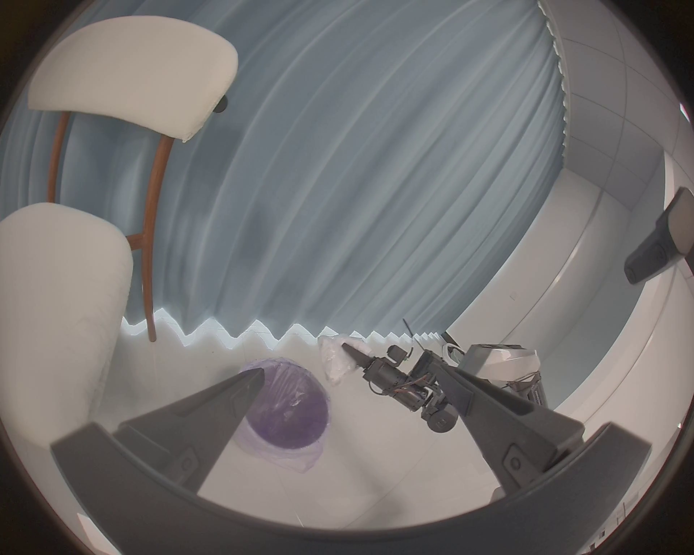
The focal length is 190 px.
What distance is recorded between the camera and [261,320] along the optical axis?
30.21 inches

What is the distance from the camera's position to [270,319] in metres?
0.753

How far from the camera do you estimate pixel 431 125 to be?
43.2cm

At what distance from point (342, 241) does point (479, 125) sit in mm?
715

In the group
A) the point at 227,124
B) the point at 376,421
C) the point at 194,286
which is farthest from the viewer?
the point at 376,421

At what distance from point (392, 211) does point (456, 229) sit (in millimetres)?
451

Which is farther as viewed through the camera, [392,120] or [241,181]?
[392,120]

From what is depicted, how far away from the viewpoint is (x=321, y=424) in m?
0.382

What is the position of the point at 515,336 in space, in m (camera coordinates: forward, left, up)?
(1.504, -1.781, -0.615)

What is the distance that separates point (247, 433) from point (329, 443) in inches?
15.58

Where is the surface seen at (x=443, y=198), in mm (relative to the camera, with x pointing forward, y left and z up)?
(700, -407, 334)

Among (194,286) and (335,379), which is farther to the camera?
(194,286)

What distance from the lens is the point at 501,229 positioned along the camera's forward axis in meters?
1.098

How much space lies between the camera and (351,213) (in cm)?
56.0

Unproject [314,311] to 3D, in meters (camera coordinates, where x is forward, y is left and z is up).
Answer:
(0.877, 0.151, -0.159)

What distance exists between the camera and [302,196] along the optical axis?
0.424 meters

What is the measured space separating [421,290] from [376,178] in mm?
785

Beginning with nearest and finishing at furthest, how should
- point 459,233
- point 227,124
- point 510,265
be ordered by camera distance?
point 227,124 → point 459,233 → point 510,265

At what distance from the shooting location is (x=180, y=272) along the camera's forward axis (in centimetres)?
43.7

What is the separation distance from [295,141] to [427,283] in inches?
39.22

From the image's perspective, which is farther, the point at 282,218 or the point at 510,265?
the point at 510,265

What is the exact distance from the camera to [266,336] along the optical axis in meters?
0.783

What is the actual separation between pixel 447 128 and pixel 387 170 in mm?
328
